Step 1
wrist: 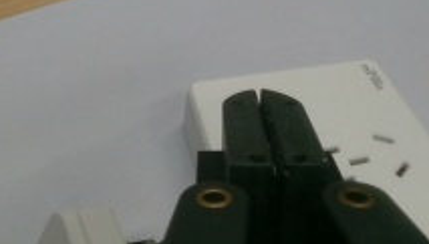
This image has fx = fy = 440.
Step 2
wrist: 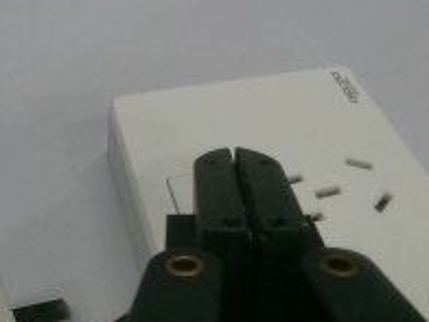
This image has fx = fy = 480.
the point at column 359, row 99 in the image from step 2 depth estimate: 16.1 cm.
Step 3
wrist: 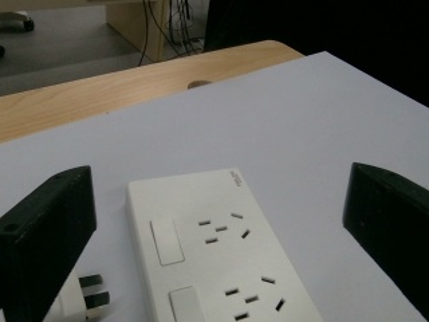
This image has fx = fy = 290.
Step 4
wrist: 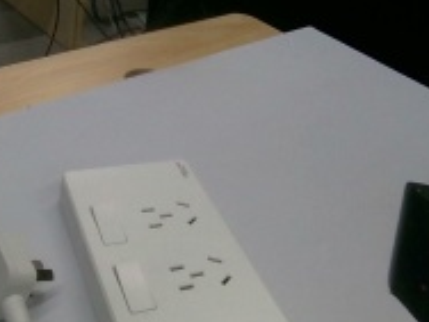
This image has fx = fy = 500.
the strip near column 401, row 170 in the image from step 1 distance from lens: 15.6 cm.
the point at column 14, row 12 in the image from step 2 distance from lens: 19.9 cm.
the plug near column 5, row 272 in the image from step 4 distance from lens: 21.7 cm.
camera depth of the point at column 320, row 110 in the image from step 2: 15.4 cm.
